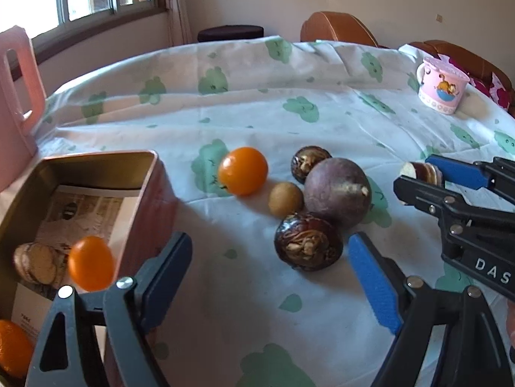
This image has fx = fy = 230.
### Before I pick it up, is the orange at column 243, row 171 wider than 2 centimeters? True or false?
True.

### Now determine: the dark wrinkled fruit at column 308, row 246 or the open tin at column 99, row 161, which is farther from the camera? Tell me briefly.
That's the open tin.

### I want the one farther from the camera, the large purple root at column 337, row 193 or the orange at column 243, row 171. Tell me briefly.
The more distant is the orange.

### Where along the depth axis is the small tan fruit at column 285, row 199, counting from the camera? Tell me briefly.
The depth is 15.2 centimeters.

